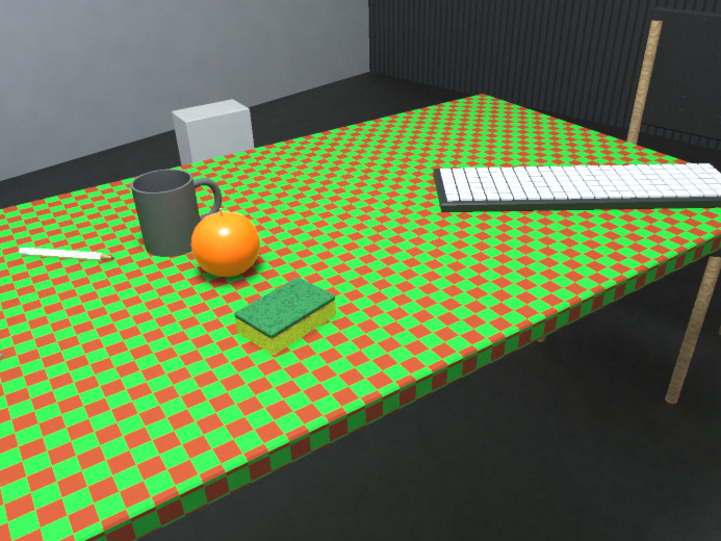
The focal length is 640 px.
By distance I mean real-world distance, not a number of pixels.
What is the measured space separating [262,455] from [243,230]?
29.3 cm

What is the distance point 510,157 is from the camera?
1.073m

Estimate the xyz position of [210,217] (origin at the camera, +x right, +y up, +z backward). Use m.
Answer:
(-0.175, 0.061, -0.745)

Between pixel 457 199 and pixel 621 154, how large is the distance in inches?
14.16

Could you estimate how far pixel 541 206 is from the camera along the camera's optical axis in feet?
2.939

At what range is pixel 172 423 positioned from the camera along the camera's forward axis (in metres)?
0.563

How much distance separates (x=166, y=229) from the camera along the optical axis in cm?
79.6

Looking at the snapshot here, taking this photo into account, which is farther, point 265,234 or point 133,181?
point 265,234

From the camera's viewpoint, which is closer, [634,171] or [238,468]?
[238,468]

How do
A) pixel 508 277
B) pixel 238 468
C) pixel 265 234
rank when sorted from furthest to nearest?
pixel 265 234 > pixel 508 277 > pixel 238 468

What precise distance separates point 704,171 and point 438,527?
85.6 centimetres

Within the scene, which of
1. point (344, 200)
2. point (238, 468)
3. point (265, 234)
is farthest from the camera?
point (344, 200)

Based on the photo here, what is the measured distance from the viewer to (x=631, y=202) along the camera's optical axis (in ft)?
2.923

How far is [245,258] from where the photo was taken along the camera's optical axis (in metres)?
0.740

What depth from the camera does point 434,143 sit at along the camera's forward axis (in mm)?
1140

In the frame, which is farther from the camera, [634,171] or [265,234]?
[634,171]

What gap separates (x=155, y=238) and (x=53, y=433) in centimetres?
30.7

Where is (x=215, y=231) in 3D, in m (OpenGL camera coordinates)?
(-0.165, 0.045, -0.727)

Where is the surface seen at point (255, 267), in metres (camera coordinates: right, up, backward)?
(-0.130, 0.003, -0.788)

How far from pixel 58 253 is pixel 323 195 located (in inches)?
14.69

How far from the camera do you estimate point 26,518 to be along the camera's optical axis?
482 mm

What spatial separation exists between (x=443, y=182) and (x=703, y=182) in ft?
1.235

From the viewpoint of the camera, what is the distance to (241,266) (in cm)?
74.5
